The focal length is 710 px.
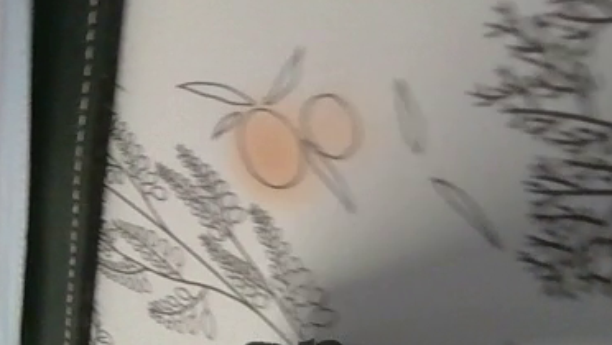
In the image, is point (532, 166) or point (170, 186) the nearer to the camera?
point (532, 166)

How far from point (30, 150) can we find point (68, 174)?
11mm

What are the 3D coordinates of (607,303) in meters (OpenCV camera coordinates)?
(0.030, 0.013, 0.071)

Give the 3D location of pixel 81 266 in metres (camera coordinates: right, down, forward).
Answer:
(-0.041, 0.017, 0.128)

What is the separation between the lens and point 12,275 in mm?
135

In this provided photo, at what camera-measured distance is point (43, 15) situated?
0.113 m

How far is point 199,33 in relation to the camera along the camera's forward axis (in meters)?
0.097

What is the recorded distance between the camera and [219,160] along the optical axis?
10.1 centimetres

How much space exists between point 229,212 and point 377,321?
0.027m

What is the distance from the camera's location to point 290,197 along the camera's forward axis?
0.094 metres

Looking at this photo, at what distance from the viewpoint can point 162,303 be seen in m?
0.120

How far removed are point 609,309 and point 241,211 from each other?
0.050 metres

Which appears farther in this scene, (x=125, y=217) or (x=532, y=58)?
(x=125, y=217)

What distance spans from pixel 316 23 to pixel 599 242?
3.9 centimetres

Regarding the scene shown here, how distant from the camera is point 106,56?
0.108 metres

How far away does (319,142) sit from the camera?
8.8 cm

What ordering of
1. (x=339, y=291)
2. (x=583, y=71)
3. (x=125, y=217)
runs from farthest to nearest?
(x=125, y=217) → (x=339, y=291) → (x=583, y=71)

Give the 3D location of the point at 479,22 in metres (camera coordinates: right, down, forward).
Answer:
(0.017, -0.015, 0.071)

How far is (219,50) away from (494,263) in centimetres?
4.5

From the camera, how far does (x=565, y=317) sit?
0.242 feet

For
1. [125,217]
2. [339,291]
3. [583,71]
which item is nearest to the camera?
[583,71]
